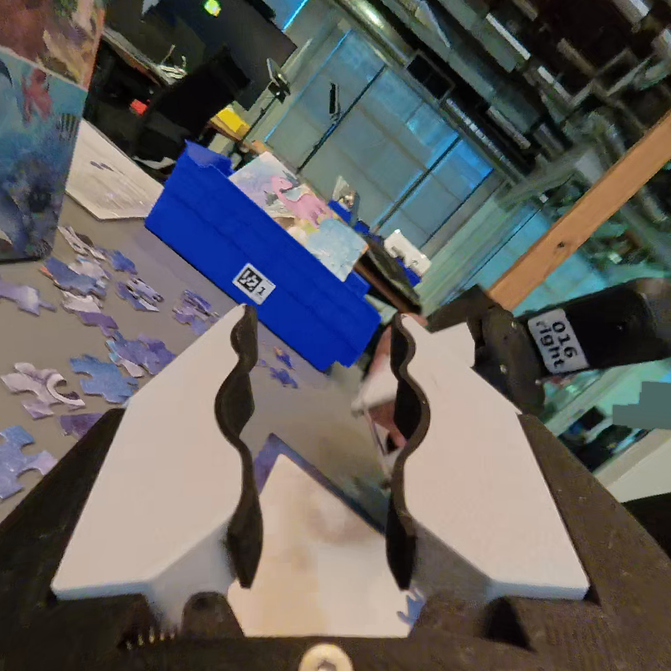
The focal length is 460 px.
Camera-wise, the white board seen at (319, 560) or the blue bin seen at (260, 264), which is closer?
That would be the white board.
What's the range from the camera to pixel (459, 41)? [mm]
Around 5022 millimetres.
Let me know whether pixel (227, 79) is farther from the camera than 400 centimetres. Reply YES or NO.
NO
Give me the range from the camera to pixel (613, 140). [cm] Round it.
I'd say 368 centimetres.
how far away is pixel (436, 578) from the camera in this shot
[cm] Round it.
Roughly 7 centimetres from the viewpoint.
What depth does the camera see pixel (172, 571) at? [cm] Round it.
Somewhere near 6 centimetres.
